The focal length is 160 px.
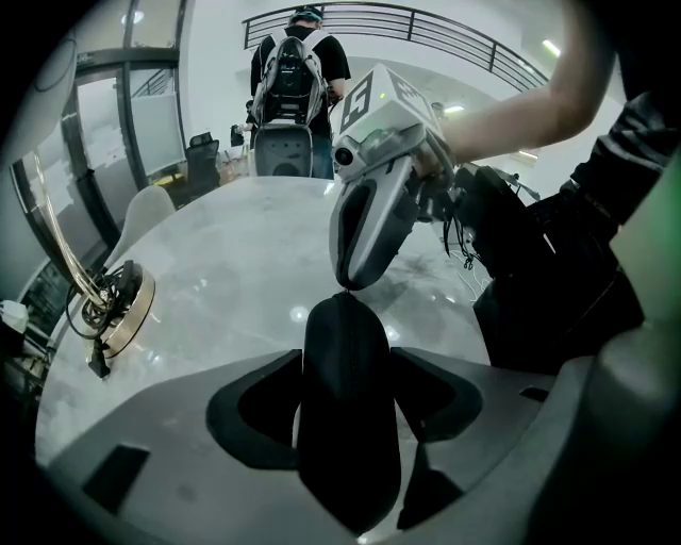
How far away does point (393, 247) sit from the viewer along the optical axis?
4.32 inches

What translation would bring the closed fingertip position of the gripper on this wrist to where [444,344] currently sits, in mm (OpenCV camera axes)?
(100, 25, 37)

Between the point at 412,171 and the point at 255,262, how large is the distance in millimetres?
209

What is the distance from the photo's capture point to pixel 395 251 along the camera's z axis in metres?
0.112

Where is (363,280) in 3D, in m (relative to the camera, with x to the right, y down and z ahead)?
(0.014, 0.006, 0.109)

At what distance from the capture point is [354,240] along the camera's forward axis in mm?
112

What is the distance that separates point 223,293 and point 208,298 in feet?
0.069

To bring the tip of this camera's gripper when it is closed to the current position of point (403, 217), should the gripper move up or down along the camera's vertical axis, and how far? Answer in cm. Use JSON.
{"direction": "up", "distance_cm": 9.2}

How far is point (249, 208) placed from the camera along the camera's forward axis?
31.7 centimetres

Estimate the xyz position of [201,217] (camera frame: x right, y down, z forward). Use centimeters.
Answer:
(-31.6, -12.0, 28.1)

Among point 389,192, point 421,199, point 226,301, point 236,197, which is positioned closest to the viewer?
point 389,192

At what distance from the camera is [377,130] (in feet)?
0.357

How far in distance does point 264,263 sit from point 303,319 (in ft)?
0.334

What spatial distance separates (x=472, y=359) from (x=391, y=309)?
0.357 feet

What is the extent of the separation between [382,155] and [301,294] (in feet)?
0.521

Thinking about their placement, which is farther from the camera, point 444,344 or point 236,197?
point 236,197

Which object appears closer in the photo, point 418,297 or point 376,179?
point 376,179

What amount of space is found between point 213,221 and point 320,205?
0.232m

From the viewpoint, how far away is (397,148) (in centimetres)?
10.2

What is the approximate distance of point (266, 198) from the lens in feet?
1.174

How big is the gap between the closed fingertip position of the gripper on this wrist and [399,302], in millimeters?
94

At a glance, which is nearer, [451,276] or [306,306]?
[306,306]

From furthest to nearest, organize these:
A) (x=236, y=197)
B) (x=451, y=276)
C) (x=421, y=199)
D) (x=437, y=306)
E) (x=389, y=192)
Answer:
(x=236, y=197) → (x=451, y=276) → (x=437, y=306) → (x=421, y=199) → (x=389, y=192)

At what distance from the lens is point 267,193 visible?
38.2cm

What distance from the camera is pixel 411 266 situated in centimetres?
23.0

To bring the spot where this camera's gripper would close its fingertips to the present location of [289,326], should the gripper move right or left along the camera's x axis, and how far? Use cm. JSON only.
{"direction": "left", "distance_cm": 6.1}

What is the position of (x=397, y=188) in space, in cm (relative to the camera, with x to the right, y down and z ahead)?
(3.7, -5.6, 9.9)
